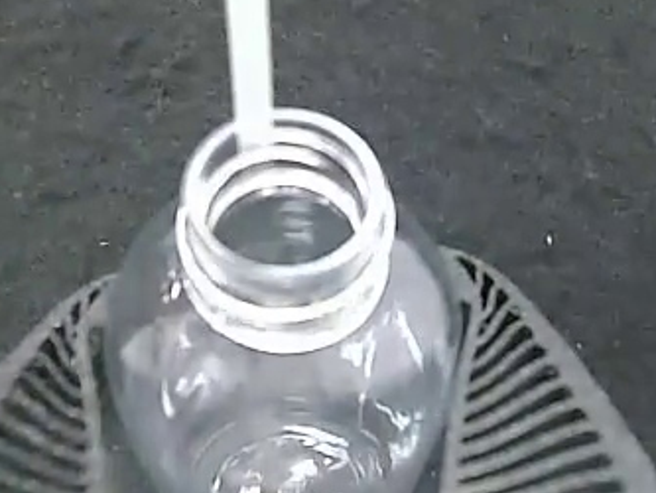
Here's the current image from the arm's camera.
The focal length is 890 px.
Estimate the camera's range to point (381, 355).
about 11.2 cm
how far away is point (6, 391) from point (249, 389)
about 2.8 cm
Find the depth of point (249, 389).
about 11.1 cm
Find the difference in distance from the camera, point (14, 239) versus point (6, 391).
about 10.4 cm
